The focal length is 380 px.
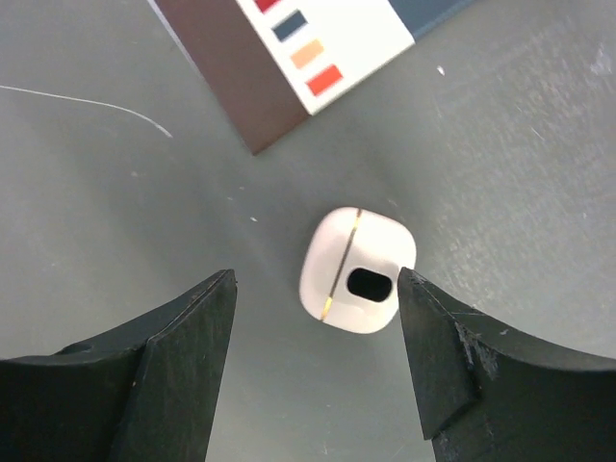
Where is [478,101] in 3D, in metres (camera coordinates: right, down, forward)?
(0.069, -0.054, 0.156)

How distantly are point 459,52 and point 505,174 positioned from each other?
5.5cm

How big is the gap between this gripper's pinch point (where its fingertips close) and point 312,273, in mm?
11

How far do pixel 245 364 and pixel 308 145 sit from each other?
4.65 inches

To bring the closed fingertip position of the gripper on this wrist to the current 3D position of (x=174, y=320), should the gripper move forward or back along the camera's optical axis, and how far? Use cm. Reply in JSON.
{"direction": "back", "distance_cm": 5.5}

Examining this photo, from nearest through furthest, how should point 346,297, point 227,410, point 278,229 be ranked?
1. point 346,297
2. point 278,229
3. point 227,410

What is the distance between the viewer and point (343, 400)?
19.6 cm

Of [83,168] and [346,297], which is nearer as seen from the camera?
[346,297]

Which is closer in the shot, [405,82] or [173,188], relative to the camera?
[405,82]

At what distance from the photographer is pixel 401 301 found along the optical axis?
0.145 m

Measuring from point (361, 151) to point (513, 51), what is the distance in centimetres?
7.2

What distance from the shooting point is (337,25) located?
156mm

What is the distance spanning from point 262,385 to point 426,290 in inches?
4.74

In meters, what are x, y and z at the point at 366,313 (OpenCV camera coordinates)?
(0.023, 0.035, 0.160)

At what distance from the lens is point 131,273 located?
198mm

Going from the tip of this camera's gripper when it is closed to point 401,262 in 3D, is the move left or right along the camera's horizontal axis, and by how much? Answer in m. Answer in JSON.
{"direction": "right", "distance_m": 0.035}

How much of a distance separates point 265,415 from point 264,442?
0.018 m

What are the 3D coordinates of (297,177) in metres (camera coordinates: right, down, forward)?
(-0.007, -0.025, 0.173)

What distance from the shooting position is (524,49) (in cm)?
14.9

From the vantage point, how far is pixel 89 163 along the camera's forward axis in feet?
0.615

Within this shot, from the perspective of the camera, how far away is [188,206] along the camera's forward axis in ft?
0.605

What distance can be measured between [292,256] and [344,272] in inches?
1.41

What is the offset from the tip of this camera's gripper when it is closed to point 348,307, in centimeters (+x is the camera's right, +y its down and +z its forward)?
(1.4, 1.3, 1.0)

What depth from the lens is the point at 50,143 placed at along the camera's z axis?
0.618ft

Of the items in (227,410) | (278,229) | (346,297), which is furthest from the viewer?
(227,410)

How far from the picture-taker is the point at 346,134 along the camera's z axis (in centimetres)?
16.6
